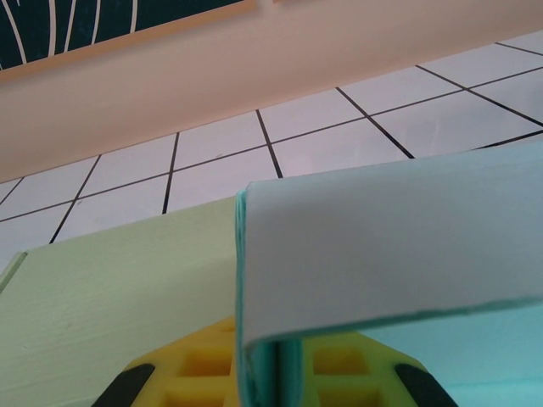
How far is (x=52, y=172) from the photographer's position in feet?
1.316

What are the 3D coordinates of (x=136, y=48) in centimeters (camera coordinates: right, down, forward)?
(-15.5, -18.1, 38.5)

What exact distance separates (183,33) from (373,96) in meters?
0.227

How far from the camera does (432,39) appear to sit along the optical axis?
42.3 centimetres

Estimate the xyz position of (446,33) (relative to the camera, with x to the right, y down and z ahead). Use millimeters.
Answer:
(224, -218, 422)

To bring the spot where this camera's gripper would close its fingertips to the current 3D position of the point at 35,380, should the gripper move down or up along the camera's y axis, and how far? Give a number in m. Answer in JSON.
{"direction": "down", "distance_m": 0.033}

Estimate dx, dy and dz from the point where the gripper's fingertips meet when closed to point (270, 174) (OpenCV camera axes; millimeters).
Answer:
(-1, -60, 190)

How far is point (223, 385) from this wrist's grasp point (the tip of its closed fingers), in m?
0.037

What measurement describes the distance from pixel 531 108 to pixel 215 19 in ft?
1.065

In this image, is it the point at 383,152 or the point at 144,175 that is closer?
the point at 383,152

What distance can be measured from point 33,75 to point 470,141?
0.459 m

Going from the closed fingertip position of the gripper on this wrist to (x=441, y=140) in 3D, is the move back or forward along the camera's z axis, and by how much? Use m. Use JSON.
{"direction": "forward", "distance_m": 0.171}

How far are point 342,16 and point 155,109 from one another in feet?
0.836

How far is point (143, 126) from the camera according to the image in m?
0.433

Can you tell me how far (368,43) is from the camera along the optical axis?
41.6 cm

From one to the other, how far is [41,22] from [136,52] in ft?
0.322

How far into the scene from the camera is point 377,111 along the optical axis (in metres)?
0.329

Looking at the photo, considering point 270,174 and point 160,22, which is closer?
point 270,174

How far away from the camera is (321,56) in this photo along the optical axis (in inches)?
16.40

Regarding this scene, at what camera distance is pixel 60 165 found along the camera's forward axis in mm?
413

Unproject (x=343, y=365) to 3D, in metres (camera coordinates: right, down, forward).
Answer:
(0.016, 0.034, 0.071)

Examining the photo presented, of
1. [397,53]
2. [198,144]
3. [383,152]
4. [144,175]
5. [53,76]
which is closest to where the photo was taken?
[383,152]

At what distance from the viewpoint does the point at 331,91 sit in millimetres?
398

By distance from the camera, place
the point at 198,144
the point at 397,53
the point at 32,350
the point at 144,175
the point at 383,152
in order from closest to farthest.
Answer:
the point at 32,350 < the point at 383,152 < the point at 144,175 < the point at 198,144 < the point at 397,53

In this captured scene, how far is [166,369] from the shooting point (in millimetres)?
62

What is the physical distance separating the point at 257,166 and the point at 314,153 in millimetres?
51

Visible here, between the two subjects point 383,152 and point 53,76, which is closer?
point 383,152
